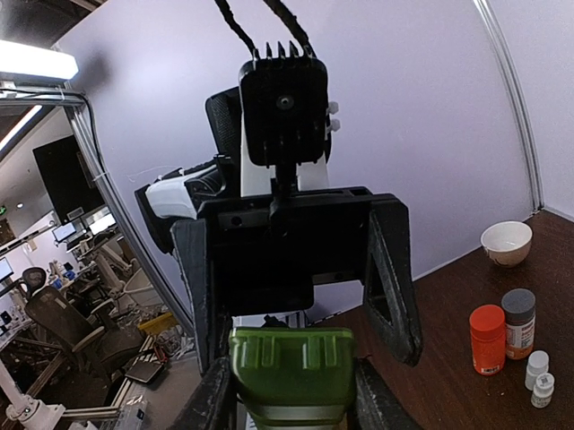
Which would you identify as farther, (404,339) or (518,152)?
(518,152)

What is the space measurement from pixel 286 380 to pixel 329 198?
10.3 centimetres

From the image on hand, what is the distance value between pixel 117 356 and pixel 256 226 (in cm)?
192.4

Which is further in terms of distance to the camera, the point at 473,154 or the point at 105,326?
the point at 105,326

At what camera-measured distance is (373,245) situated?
0.14m

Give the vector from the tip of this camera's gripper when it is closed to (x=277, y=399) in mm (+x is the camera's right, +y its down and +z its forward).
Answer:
(-6, -1, -17)

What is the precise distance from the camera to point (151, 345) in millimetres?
872

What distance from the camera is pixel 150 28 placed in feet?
1.80

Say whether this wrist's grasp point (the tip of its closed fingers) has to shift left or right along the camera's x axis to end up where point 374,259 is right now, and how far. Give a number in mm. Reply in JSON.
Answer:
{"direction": "right", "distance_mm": 39}

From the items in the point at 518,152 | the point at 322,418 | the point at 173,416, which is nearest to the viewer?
the point at 322,418

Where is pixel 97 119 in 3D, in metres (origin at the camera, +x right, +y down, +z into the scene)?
(-0.464, -0.223, 0.602)

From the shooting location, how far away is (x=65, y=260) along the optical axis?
322.5cm

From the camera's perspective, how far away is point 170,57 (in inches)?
22.56

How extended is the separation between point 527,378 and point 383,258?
0.38 metres

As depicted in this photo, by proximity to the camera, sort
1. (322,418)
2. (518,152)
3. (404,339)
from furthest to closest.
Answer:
(518,152) → (404,339) → (322,418)

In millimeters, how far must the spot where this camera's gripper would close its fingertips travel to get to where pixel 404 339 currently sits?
44

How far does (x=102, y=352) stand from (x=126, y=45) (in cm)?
185.8

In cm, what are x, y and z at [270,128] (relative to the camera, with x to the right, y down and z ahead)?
(-0.9, -3.7, 13.1)

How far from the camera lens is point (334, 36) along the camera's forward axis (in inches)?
22.45

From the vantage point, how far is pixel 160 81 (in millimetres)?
586

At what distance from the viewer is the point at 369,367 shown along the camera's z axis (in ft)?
0.27

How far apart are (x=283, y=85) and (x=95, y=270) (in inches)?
164.11

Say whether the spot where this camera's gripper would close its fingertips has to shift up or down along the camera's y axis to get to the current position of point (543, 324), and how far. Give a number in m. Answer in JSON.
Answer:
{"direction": "down", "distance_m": 0.131}

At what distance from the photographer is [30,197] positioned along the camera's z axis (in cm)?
346.5

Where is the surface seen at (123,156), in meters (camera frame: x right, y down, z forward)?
(-0.393, -0.132, 0.630)

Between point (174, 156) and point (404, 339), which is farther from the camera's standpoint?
point (174, 156)

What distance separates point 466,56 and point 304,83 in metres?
0.70
